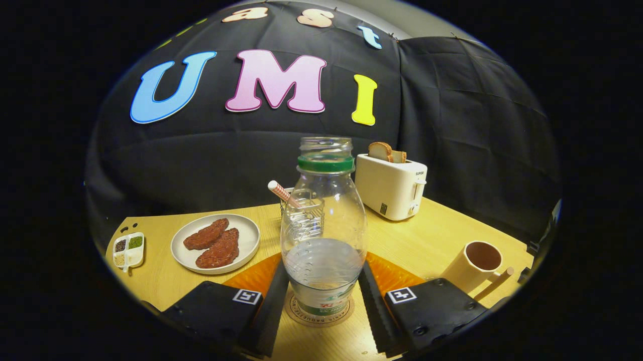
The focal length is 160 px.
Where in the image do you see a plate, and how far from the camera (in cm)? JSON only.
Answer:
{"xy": [248, 241], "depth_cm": 29.0}

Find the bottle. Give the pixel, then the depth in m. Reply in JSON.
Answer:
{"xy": [324, 225], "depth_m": 0.087}

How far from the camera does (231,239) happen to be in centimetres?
27.6

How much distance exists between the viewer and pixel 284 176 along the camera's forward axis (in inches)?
21.46

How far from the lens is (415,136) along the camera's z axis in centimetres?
88.7

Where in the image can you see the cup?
[477,263]

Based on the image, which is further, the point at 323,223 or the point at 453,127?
the point at 453,127

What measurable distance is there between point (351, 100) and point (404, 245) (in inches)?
26.65

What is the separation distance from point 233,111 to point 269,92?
133mm

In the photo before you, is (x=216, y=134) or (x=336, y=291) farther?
(x=216, y=134)

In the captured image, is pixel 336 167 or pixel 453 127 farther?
pixel 453 127

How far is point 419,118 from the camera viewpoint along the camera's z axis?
83.2 centimetres

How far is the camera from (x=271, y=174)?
20.33 inches

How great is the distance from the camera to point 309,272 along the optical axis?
9.0 centimetres

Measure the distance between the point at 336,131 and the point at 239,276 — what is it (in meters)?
0.637

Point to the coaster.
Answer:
[323,322]

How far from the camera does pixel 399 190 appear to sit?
1.207 feet

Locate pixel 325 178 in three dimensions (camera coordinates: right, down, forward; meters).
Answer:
(0.000, -0.005, 0.087)

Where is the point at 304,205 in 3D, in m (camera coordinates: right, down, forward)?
(-0.012, 0.012, 0.089)

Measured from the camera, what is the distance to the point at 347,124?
0.653 m

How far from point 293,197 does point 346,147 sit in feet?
0.143

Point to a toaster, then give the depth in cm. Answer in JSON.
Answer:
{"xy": [391, 185], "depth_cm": 38.2}
